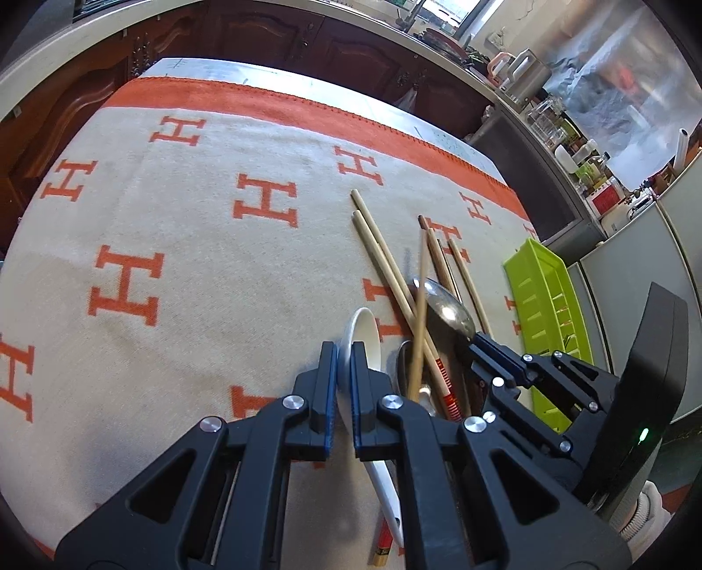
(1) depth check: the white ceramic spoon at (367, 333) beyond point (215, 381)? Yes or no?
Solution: Yes
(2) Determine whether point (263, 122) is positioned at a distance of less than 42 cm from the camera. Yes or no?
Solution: Yes
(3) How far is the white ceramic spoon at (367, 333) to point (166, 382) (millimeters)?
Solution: 114 mm
